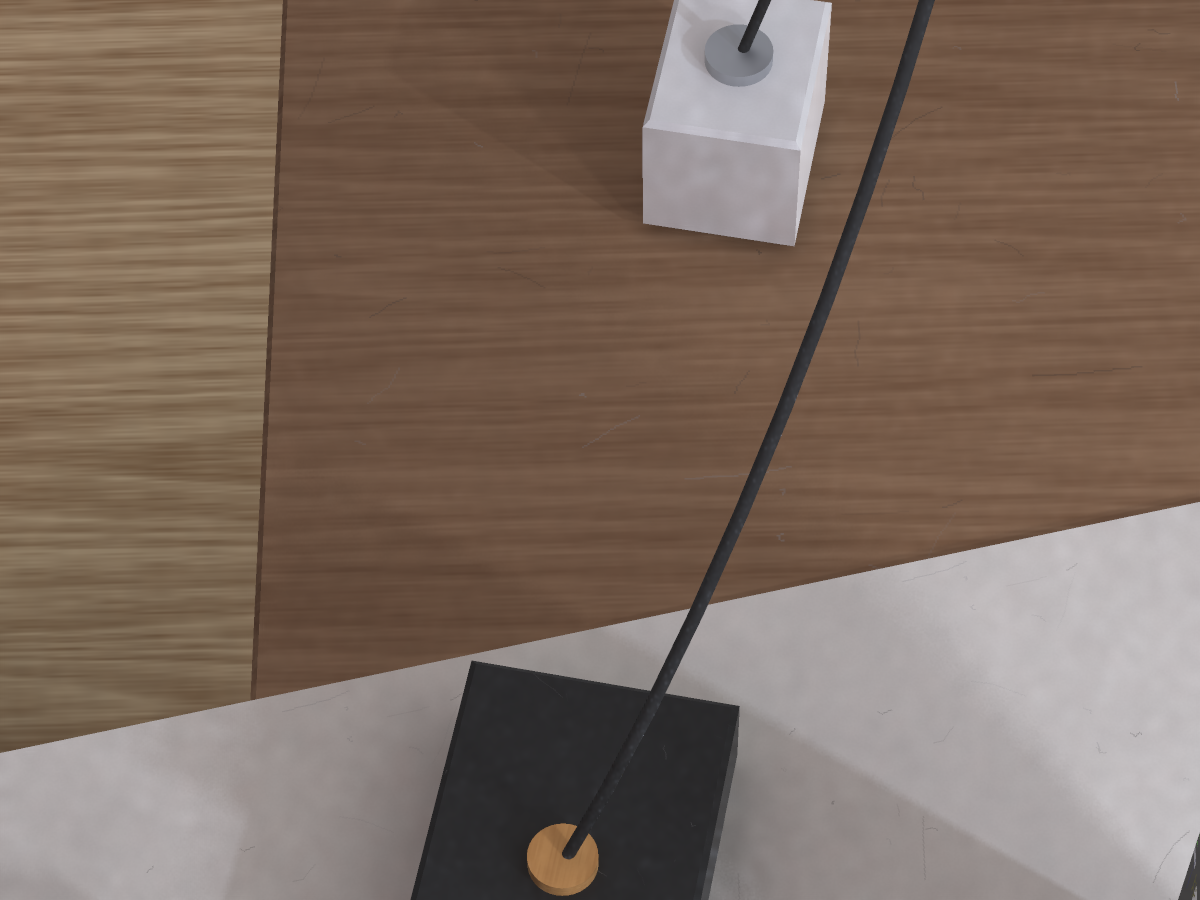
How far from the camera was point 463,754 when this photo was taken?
0.954 meters

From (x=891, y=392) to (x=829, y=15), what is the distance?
13.1 centimetres

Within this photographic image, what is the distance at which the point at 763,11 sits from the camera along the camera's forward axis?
1.056 m

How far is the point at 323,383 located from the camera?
1.075 metres

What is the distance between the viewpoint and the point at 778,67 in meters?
1.072

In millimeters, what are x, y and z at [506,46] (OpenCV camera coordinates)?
(-34, -146, 1155)

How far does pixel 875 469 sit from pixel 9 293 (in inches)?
45.33

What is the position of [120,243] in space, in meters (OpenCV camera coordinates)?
(-0.317, -0.137, 2.117)

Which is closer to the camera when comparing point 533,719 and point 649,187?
point 533,719

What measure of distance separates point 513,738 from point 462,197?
0.238 metres

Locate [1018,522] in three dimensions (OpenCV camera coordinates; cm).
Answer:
(13.6, 2.4, 104.1)

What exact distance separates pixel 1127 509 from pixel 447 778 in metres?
0.249

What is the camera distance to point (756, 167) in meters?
1.066

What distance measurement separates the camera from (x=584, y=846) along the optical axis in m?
0.931

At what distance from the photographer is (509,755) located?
95.4cm

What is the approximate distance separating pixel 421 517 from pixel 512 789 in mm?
130

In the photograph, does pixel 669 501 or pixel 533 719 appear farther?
pixel 669 501

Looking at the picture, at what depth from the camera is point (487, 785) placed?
0.948 metres

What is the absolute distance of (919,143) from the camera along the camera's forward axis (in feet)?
3.702

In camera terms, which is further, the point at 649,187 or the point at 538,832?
the point at 649,187

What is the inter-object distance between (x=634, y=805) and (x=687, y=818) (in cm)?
1.6
